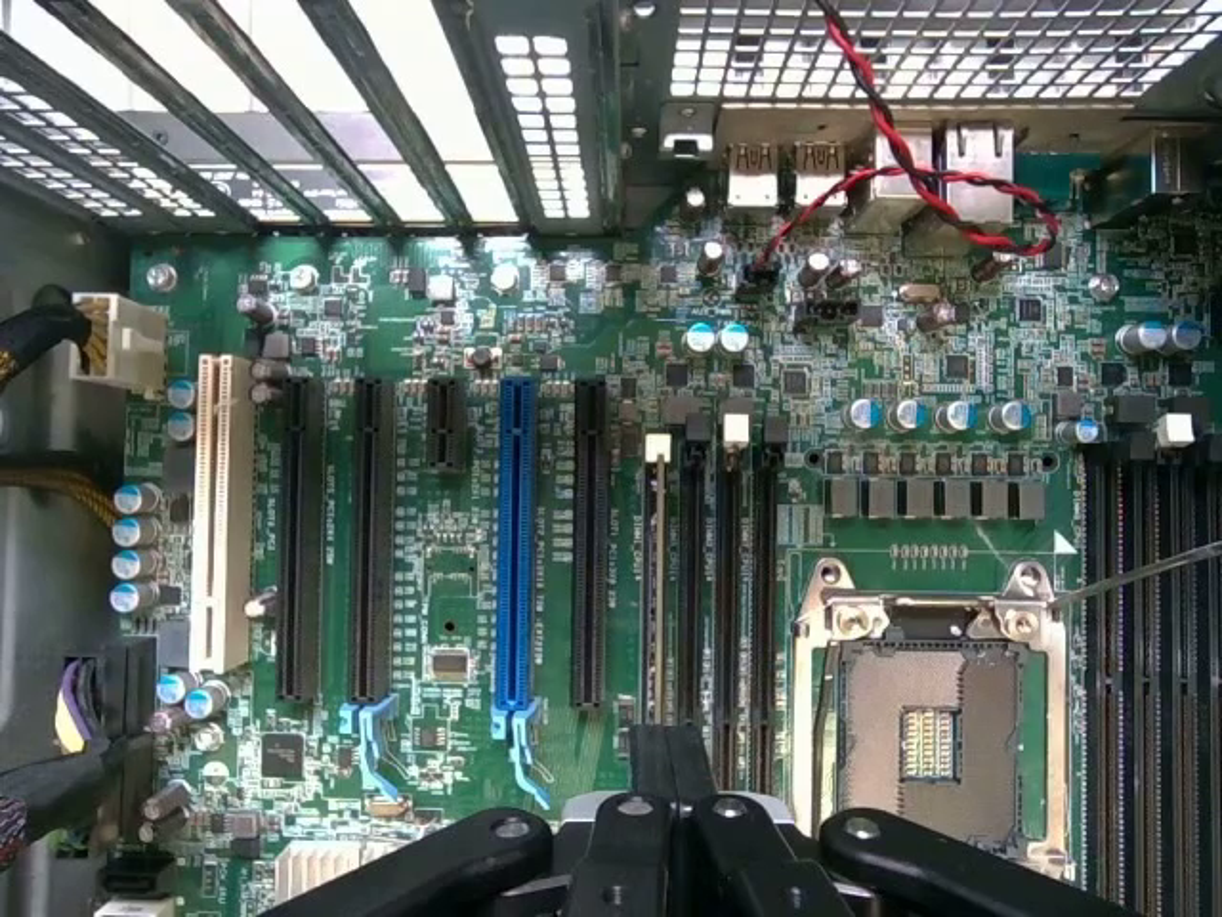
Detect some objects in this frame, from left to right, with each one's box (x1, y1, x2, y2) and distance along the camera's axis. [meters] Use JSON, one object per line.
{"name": "white power connector", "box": [69, 292, 168, 397], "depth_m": 0.198}
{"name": "silver capacitor", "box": [111, 516, 162, 548], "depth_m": 0.206}
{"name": "silver capacitor", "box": [113, 481, 162, 516], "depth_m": 0.207}
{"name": "green computer motherboard", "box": [130, 157, 1222, 917], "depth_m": 0.209}
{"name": "silver capacitor", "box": [141, 779, 193, 821], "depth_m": 0.208}
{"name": "white PCI slot", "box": [189, 355, 254, 672], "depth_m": 0.200}
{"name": "silver capacitor", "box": [235, 294, 277, 325], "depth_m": 0.207}
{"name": "black PCIe slot", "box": [275, 378, 325, 701], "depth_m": 0.208}
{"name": "black PCIe slot", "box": [349, 378, 395, 703], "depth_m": 0.206}
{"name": "black RAM slot", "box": [426, 376, 468, 474], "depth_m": 0.205}
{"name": "blue PCIe slot", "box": [491, 378, 548, 808], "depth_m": 0.203}
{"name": "black PCIe slot", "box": [571, 378, 609, 709], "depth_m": 0.205}
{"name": "black PCIe slot", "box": [674, 436, 708, 724], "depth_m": 0.207}
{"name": "silver capacitor", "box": [697, 241, 726, 277], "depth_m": 0.203}
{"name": "black PCIe slot", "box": [712, 453, 743, 791], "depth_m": 0.209}
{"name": "black PCIe slot", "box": [748, 445, 783, 795], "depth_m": 0.208}
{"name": "silver capacitor", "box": [798, 252, 832, 288], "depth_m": 0.203}
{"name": "silver capacitor", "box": [936, 399, 978, 434], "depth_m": 0.204}
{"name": "silver capacitor", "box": [987, 399, 1031, 436], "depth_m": 0.204}
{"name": "silver capacitor", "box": [1115, 321, 1169, 355], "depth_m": 0.205}

